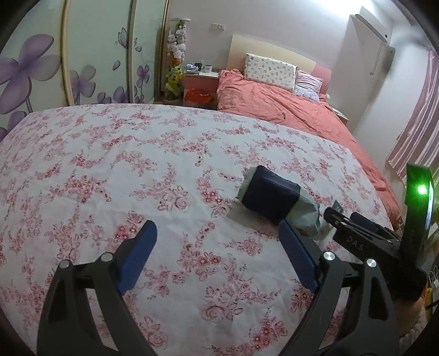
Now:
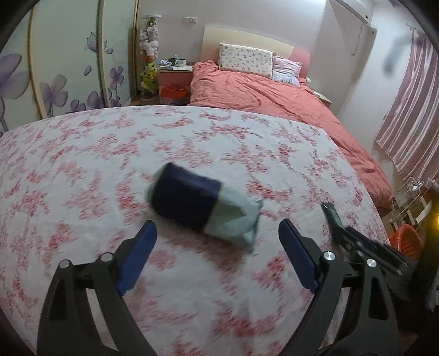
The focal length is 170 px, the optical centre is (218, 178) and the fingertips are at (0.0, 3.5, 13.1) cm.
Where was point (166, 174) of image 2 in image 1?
[257, 174]
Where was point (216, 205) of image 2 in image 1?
[297, 202]
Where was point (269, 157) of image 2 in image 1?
[314, 169]
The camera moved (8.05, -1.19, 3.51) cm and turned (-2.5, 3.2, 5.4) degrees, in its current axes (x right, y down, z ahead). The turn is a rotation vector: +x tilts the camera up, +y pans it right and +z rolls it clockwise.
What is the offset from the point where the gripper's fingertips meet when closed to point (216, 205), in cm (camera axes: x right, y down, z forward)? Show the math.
Same point in image 1: (297, 202)
Lens distortion: too large to triangulate
Estimated depth: about 14.0 cm
Right of the camera = (x - centre x) * depth / focal length = (216 - 218) * 14.0 / 170 = -0.2 cm
Down from the camera = (y - centre y) * depth / focal length = (205 - 178) * 14.0 / 170 = 2.2 cm
From the fingertips = (right, down, depth) - fingertips = (-0.2, 2.2, 14.0) - (0.0, 3.5, 13.1) = (-0.2, -1.3, 0.9) cm
Between the fingers? maybe
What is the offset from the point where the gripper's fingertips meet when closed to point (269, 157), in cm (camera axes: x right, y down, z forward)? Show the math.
Same point in image 1: (314, 169)
Lens distortion: too large to triangulate
Estimated depth: about 25.1 cm
Right of the camera: about 7.8 cm
Down from the camera: about -3.3 cm
From the fingertips = (right, down, depth) - fingertips = (7.8, -3.3, 25.1) - (0.0, 3.5, 13.1) = (7.8, -6.8, 12.0) cm
Between the fingers? no
